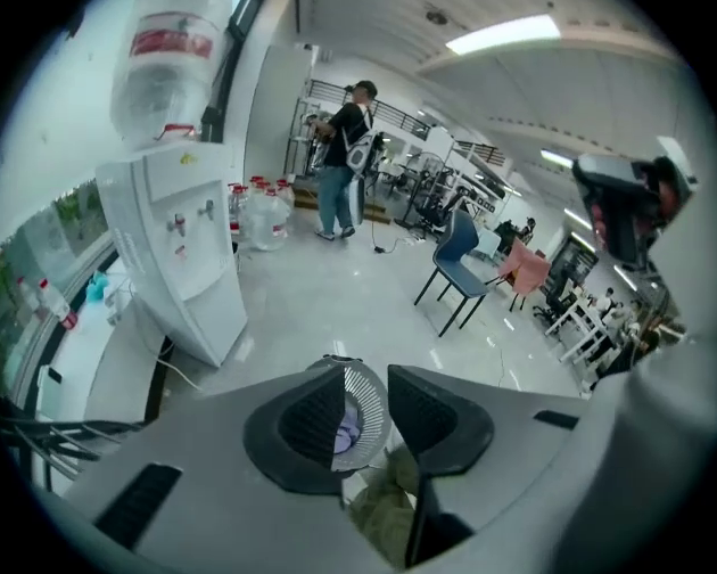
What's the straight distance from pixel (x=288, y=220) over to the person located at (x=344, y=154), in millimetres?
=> 921 millimetres
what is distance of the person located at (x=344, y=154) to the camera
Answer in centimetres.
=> 124.9 centimetres
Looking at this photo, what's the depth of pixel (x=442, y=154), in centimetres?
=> 519.0 centimetres
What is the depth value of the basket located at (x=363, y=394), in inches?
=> 25.1 inches
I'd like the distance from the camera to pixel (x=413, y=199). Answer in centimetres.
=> 303.3 centimetres
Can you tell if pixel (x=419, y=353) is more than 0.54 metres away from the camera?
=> yes
